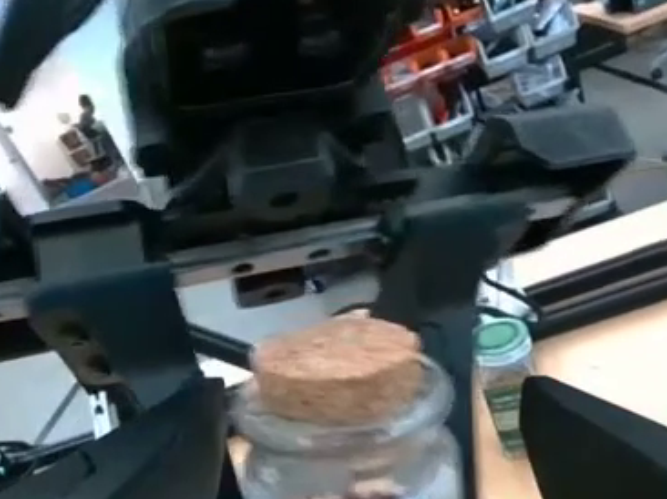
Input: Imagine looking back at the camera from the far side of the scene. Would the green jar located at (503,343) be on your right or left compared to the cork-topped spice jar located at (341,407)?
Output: left
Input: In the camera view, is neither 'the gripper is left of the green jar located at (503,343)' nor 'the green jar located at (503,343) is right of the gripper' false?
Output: yes
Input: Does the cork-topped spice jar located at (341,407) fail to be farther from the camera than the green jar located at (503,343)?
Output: yes
